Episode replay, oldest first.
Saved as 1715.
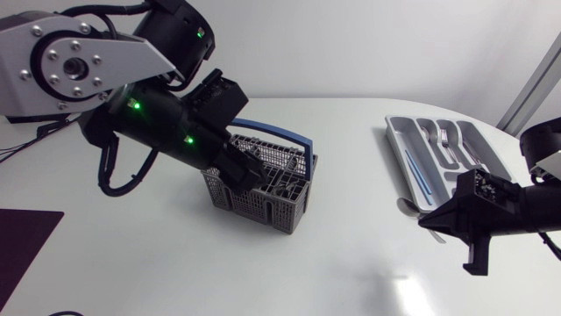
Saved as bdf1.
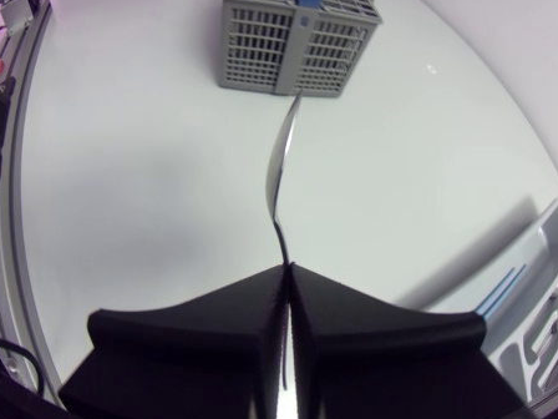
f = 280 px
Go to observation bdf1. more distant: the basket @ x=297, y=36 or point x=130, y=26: point x=130, y=26
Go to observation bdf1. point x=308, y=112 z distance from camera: 11.8 inches
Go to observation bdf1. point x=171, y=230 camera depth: 9.0 inches
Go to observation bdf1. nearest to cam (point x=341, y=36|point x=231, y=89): point x=341, y=36
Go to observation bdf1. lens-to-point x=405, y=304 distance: 9.4 inches
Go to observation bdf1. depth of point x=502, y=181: 13.0 inches
